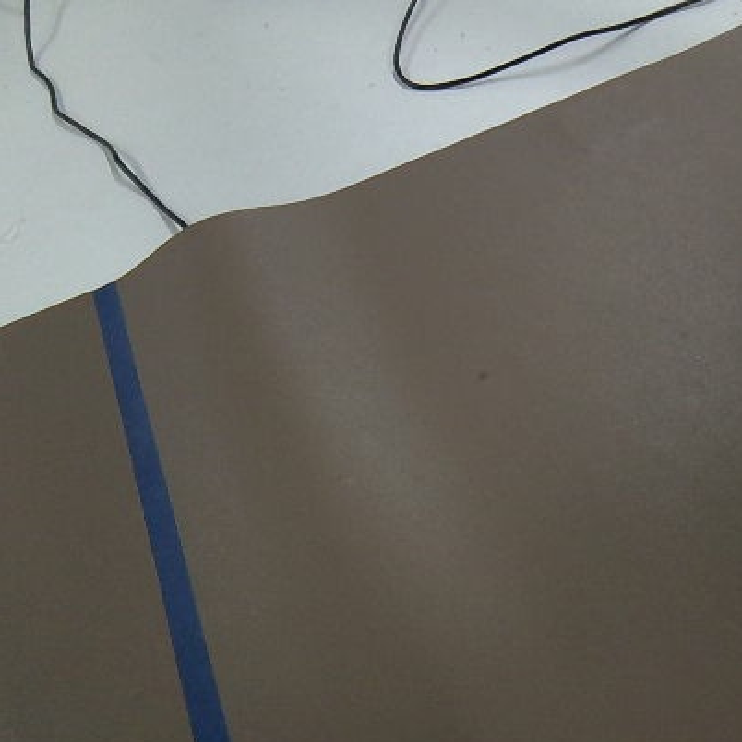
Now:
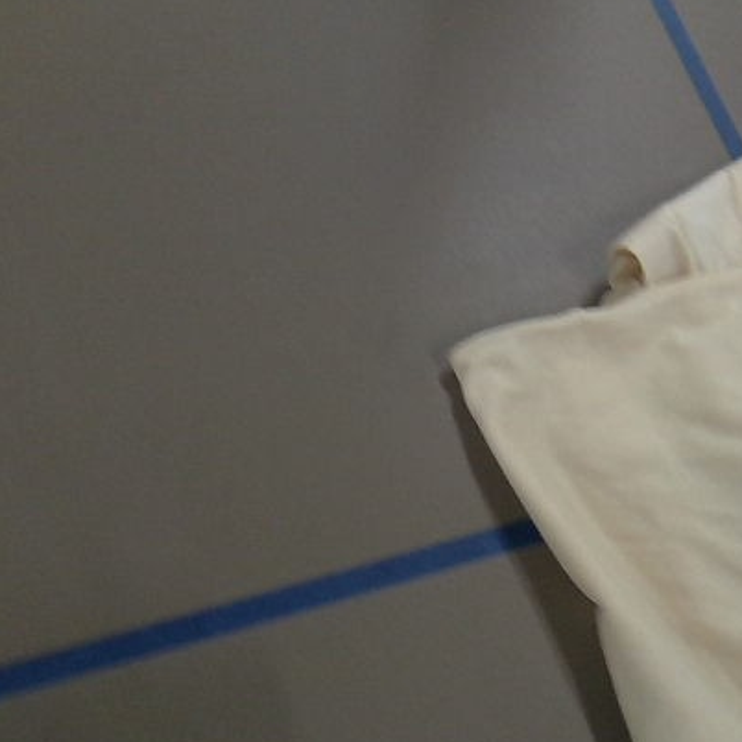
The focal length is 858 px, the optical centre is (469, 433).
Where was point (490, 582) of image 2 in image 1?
out of view
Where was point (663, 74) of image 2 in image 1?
out of view
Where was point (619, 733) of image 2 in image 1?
out of view
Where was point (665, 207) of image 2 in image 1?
out of view
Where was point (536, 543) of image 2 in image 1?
out of view
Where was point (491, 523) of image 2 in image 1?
out of view
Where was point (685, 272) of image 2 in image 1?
out of view
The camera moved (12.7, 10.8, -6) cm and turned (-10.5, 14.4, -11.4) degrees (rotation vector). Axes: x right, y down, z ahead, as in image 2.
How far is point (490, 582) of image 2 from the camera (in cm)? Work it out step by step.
Same point in image 1: out of view, so can't triangulate
Depth ≈ 29.0 cm
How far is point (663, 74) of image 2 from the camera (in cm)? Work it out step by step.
Same point in image 1: out of view, so can't triangulate
Depth ≈ 38.6 cm
